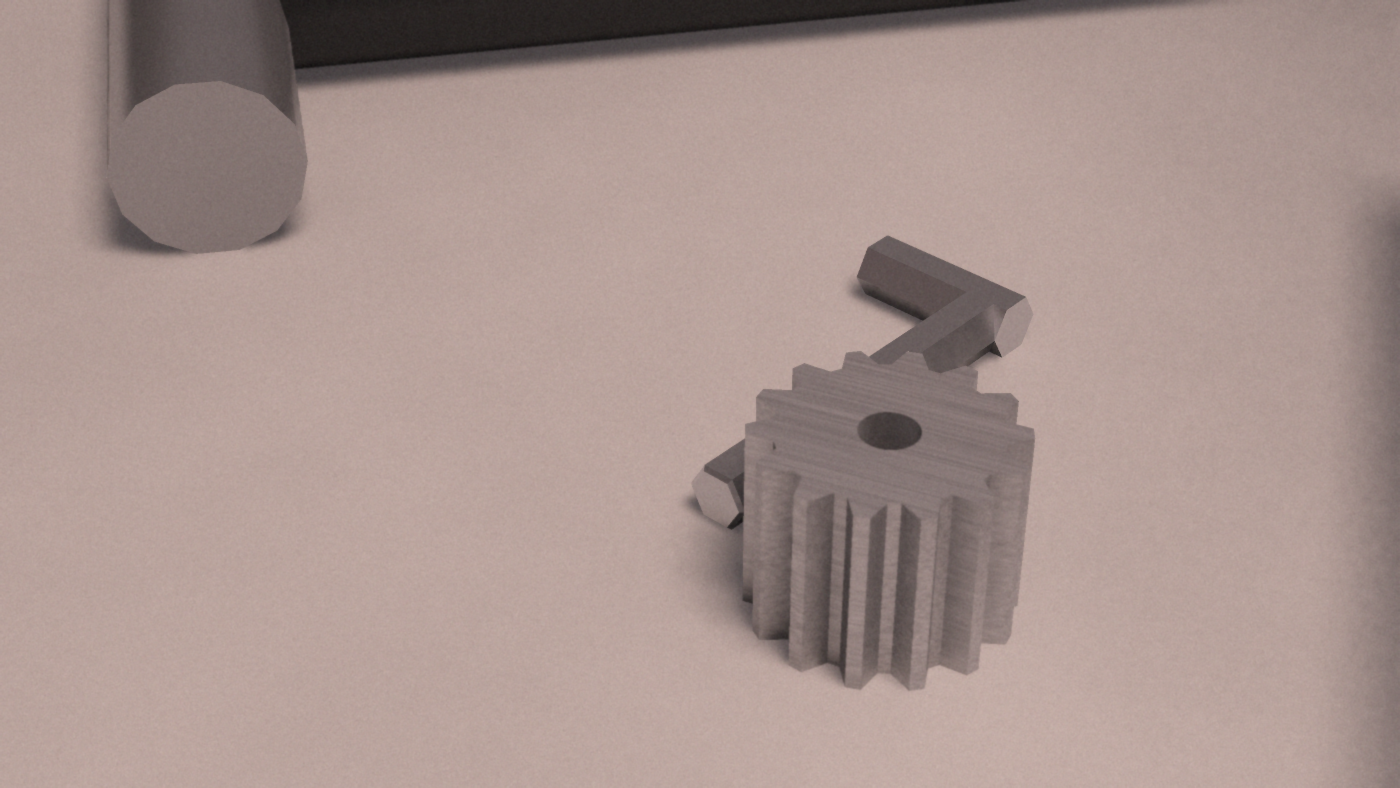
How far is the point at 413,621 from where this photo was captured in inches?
9.90

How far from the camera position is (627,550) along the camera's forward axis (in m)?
0.262

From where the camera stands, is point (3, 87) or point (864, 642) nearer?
point (864, 642)

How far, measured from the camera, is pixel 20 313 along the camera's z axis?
0.994 ft

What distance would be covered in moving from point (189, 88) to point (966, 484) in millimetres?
127

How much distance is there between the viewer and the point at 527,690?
0.795ft

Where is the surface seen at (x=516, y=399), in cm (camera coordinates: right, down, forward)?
(-2.3, 0.1, 28.7)

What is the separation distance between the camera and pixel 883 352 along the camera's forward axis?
0.926 ft

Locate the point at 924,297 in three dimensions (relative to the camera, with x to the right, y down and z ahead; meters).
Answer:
(0.030, -0.013, 0.297)

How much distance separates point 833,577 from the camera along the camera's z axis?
0.783 ft

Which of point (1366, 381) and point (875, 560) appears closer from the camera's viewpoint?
point (875, 560)

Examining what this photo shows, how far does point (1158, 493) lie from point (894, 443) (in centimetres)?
4.2

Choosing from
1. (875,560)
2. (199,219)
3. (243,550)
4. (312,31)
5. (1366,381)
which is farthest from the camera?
(312,31)

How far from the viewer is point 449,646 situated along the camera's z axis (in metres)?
0.248

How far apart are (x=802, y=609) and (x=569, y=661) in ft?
0.088

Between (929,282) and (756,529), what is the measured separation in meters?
0.067

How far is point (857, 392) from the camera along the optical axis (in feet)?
0.811

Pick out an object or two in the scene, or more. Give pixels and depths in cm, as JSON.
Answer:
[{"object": "gear", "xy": [885, 518], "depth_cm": 23.2}]
